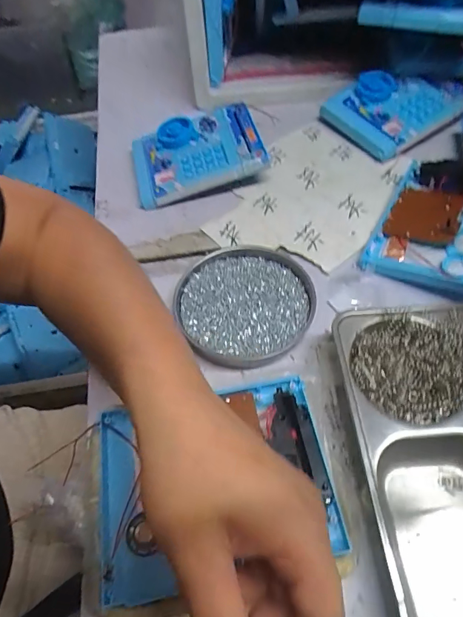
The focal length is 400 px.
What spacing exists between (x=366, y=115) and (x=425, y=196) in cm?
16.8

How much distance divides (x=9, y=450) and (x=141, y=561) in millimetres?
221

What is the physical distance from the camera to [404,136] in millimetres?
519

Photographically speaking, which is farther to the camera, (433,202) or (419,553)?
(433,202)

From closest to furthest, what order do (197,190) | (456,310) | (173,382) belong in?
(173,382) < (456,310) < (197,190)

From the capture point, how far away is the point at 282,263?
1.402ft

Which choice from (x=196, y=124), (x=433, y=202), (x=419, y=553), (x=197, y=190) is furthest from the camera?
(x=196, y=124)

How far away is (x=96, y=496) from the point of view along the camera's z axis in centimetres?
28.2

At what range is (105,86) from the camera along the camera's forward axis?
0.770m

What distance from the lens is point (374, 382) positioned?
31.7 centimetres

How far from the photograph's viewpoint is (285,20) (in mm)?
629

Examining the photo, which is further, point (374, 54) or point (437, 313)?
point (374, 54)

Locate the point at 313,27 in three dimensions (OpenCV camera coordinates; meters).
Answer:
(0.119, -0.402, 0.611)

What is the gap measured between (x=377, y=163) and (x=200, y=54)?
11.45 inches

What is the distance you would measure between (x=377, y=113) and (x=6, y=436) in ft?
1.954

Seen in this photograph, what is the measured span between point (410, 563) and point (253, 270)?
295mm

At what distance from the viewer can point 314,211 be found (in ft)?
1.589

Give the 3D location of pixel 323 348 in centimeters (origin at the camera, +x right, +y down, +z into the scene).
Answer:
(8.9, 4.0, 37.9)

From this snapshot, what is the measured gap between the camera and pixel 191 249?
1.522ft

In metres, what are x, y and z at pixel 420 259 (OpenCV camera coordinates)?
(0.199, -0.050, 0.420)

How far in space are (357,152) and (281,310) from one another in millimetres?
283

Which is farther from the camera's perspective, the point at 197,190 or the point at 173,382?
the point at 197,190

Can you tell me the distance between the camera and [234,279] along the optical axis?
0.429 m
